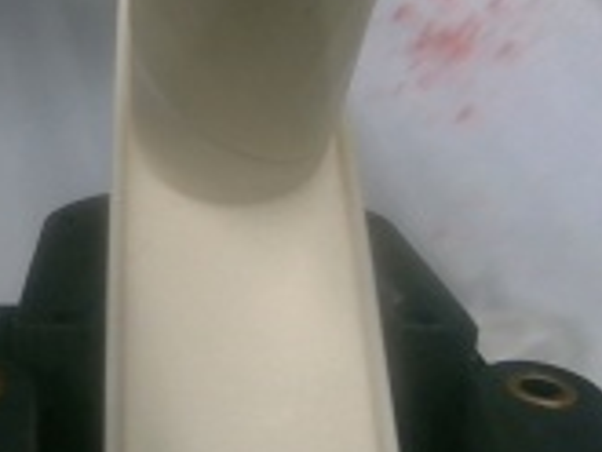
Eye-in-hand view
Q: Depth to the point at (16,118), please.
A: 24.6 centimetres
Q: I want to know how far the point at (100,122) is from the point at (483,45).
A: 12.3 centimetres
Q: What's the camera's distance to the point at (468,209)?
A: 22.5 centimetres
Q: The point at (16,118) and the point at (428,140): distance?
A: 12.8 centimetres
Q: Estimate the distance between the camera and the point at (428,140).
A: 24.0 centimetres
